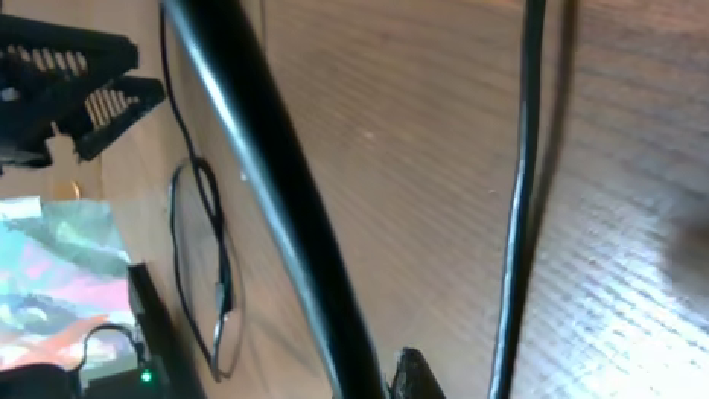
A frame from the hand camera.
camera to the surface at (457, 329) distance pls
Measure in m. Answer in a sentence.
The surface at (457, 329) has a depth from the camera of 0.156 m.
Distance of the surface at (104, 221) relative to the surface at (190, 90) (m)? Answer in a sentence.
The surface at (190, 90) and the surface at (104, 221) sit about 0.704 m from each other.
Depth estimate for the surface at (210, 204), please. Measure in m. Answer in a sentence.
The z-distance from the camera to the surface at (210, 204) is 0.370 m.
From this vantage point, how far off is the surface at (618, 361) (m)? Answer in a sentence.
The surface at (618, 361) is at a depth of 0.110 m.
